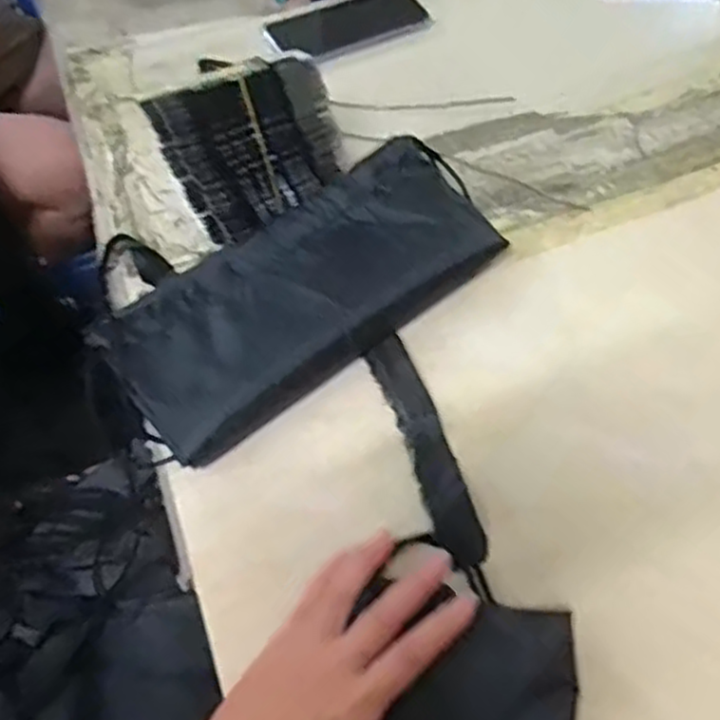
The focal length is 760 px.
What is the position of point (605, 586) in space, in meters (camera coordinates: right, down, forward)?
(0.131, 0.121, 0.407)

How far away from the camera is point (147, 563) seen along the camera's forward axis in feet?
2.733

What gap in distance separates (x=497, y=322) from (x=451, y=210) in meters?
0.085

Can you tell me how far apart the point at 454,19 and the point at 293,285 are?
37.6cm

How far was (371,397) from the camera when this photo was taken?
48.6cm

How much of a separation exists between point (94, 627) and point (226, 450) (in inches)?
17.04

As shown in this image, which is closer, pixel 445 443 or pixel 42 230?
pixel 445 443

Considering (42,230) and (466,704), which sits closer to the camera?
(466,704)

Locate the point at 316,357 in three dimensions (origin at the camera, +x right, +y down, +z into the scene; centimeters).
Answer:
(-2.8, -0.2, 48.9)

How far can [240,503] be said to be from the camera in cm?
45.5

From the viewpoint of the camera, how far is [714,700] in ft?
1.245

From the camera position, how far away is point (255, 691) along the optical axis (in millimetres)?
372

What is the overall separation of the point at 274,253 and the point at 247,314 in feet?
0.162

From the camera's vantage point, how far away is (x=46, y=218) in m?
1.029

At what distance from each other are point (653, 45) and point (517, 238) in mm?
274

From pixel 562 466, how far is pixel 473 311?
0.129 metres

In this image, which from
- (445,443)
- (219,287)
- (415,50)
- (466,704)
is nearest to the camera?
(466,704)

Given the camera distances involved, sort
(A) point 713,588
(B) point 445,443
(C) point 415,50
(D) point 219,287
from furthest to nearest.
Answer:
1. (C) point 415,50
2. (D) point 219,287
3. (B) point 445,443
4. (A) point 713,588

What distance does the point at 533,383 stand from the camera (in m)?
0.490

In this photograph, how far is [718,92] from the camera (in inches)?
25.58

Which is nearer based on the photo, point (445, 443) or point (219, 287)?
point (445, 443)

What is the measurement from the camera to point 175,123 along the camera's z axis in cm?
51.9

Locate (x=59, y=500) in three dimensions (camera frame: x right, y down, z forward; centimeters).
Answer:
(-34.8, 16.2, 88.3)
